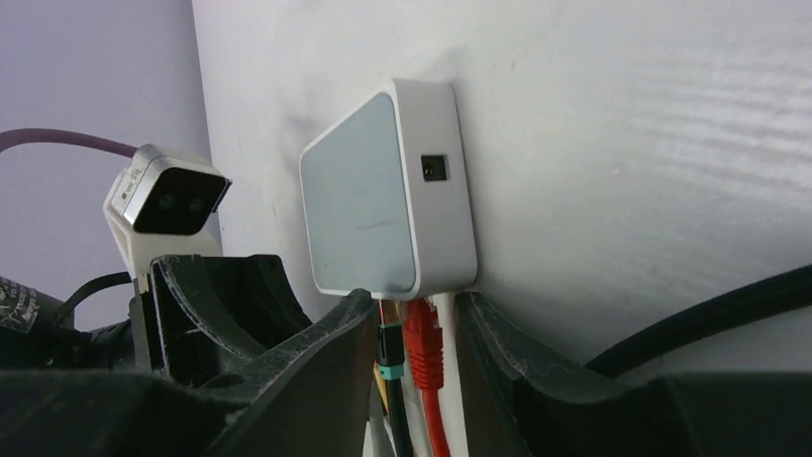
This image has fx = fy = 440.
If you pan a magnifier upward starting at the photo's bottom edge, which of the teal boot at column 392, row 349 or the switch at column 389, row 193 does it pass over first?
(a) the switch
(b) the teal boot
b
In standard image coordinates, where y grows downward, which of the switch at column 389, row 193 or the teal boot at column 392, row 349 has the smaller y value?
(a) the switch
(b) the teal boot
a
